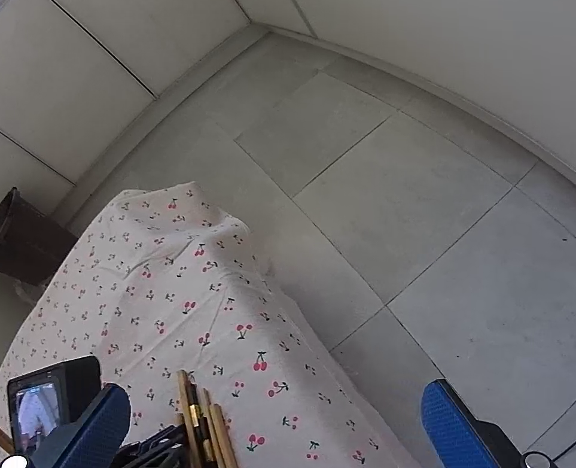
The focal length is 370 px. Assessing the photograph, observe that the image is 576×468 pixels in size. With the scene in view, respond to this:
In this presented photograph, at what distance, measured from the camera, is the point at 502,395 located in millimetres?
386

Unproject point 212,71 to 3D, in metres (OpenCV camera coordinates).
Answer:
(-0.245, -0.552, 1.139)

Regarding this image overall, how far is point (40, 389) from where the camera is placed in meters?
0.17

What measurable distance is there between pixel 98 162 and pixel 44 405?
112.3 cm

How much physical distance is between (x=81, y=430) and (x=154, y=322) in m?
0.30

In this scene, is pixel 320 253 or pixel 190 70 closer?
pixel 320 253

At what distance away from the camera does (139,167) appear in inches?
43.38

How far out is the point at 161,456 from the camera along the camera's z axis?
19.4 cm

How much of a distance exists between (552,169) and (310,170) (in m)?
0.46

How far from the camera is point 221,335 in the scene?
313 millimetres

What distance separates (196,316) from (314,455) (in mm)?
173

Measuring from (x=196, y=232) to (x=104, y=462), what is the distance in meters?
0.36

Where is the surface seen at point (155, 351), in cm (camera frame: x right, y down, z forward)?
(-13.4, 11.5, 34.2)

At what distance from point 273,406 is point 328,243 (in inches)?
15.62

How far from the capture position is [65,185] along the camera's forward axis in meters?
1.08

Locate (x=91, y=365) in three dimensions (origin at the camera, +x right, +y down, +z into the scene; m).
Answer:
(-0.114, 0.073, 0.182)

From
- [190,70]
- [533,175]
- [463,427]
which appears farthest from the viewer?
[190,70]

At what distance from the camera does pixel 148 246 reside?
1.362 ft

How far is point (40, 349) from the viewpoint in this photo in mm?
447

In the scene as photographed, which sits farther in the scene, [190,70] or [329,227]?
[190,70]

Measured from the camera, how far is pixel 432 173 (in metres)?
0.60

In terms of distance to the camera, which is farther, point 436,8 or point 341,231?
point 341,231

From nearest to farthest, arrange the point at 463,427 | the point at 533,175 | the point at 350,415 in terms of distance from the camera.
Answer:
the point at 463,427 < the point at 350,415 < the point at 533,175
